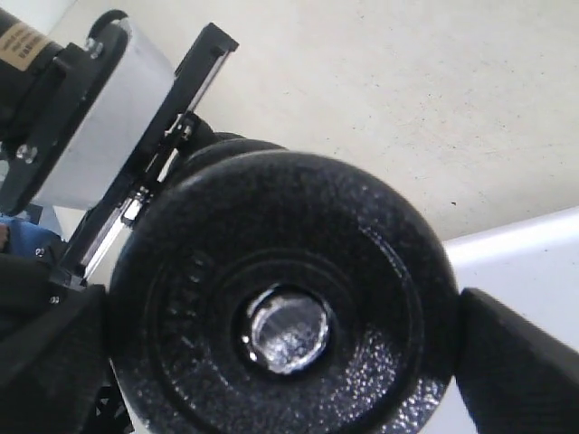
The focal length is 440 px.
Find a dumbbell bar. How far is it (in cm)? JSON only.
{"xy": [289, 330], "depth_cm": 8.8}
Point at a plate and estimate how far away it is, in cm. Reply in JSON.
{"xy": [280, 297], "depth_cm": 9.0}
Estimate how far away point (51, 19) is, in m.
0.766
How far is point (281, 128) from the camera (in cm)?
45.1
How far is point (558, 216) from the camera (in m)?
0.296
